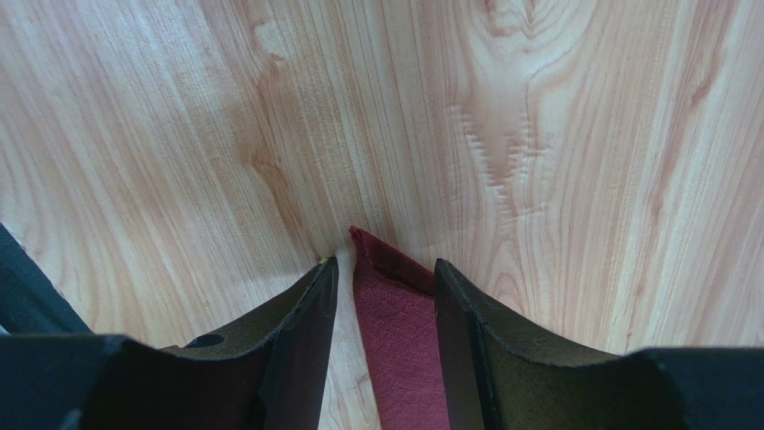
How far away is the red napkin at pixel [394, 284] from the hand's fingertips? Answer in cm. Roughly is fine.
1 cm.

